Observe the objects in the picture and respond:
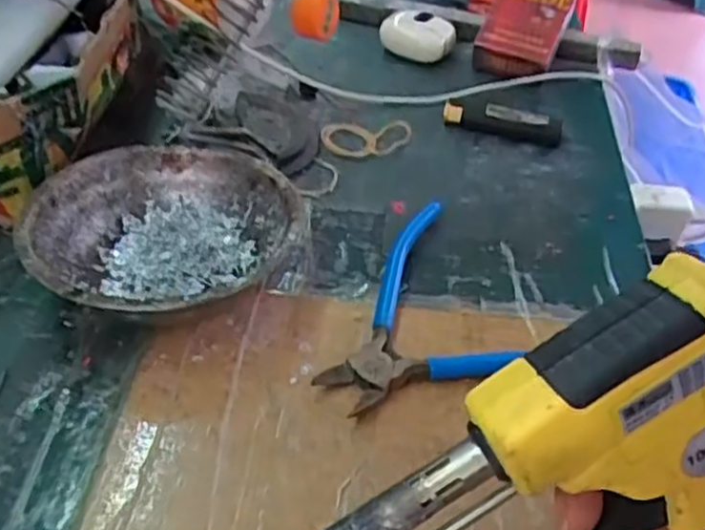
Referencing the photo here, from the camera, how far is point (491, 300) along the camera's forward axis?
15.41 inches

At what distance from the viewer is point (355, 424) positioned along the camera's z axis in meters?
0.325

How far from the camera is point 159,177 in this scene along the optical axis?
415 millimetres

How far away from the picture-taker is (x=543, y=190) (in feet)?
1.530

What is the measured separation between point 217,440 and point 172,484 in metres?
0.026

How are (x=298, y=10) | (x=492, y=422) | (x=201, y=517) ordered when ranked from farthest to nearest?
1. (x=298, y=10)
2. (x=201, y=517)
3. (x=492, y=422)

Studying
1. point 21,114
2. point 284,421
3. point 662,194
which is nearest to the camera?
point 284,421

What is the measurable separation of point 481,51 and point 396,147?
12.7 centimetres

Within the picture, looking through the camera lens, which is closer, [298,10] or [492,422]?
[492,422]

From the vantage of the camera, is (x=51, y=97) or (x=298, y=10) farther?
(x=298, y=10)

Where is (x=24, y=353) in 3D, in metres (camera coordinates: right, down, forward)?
(-0.150, 0.041, 0.353)

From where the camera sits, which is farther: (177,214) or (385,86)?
(385,86)

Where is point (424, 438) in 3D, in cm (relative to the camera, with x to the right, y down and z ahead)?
(3.2, 7.7, 32.6)

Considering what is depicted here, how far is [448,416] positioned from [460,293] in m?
0.082

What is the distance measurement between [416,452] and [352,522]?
0.416 feet

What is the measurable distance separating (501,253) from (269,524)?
0.670 ft

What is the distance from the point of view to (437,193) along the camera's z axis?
45.8 centimetres

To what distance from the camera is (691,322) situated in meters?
0.189

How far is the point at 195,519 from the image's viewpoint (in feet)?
0.957

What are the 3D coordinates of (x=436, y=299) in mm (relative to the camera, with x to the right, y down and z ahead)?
(45, 18, 390)

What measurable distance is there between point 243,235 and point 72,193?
3.41 inches

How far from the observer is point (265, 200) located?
397mm

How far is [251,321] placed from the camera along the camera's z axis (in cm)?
36.9
